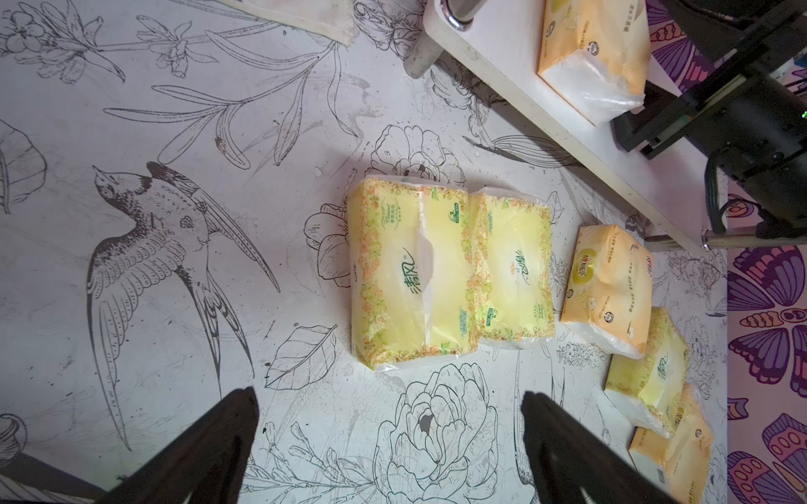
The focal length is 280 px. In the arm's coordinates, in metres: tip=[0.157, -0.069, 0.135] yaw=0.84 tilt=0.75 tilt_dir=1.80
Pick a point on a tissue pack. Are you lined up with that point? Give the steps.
Tissue pack: at (609, 289)
Spot straight below the gripper: (310, 341)
Error right in the picture ≈ 0.316 m
Error up in the picture ≈ 0.031 m
Picture right, in the arm's axes = (cos(yaw), sin(yaw)) = (cos(0.84), sin(0.84)) = (0.667, 0.745)
Picture up, in the arm's axes = (-sin(yaw), cos(yaw)) = (-0.745, 0.667)
Move = error right * picture right + error up * picture up = 0.316 * (0.667, 0.745) + 0.031 * (-0.745, 0.667) = (0.188, 0.256) m
New position = tip + move = (0.157, -0.069) + (0.188, 0.256) = (0.345, 0.187) m
Distance to move = sqrt(0.188^2 + 0.256^2) = 0.318 m
Lined up (within 0.02 m)? 0.318 >= 0.02, so no
